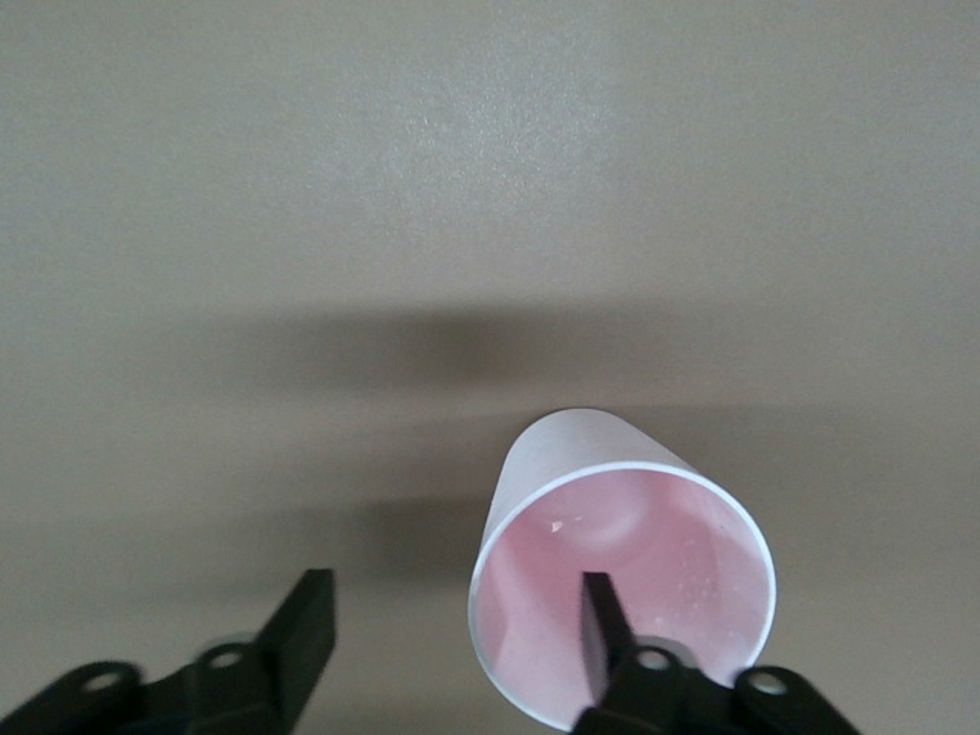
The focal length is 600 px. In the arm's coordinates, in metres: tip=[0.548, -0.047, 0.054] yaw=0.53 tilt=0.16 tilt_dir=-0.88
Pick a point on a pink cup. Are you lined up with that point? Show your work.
Pink cup: pixel (620, 559)
Where the gripper would land: (462, 503)
Offset right in the picture ≈ 0.058 m
Offset up in the picture ≈ -0.020 m
Picture right, in the arm's axes = (cos(yaw), sin(yaw)) = (cos(0.53), sin(0.53)) = (0.863, 0.506)
Picture up, in the arm's axes = (-sin(yaw), cos(yaw)) = (-0.506, 0.863)
Move = offset right × picture right + offset up × picture up = 0.058 × (0.863, 0.506) + (-0.020) × (-0.506, 0.863) = (0.060, 0.012) m
New position = tip + move = (0.548, -0.047) + (0.060, 0.012) = (0.608, -0.035) m
Length of the move = √(0.060² + 0.012²) = 0.061 m
Lined up (within 0.02 m)? 0.061 ≥ 0.02, so no
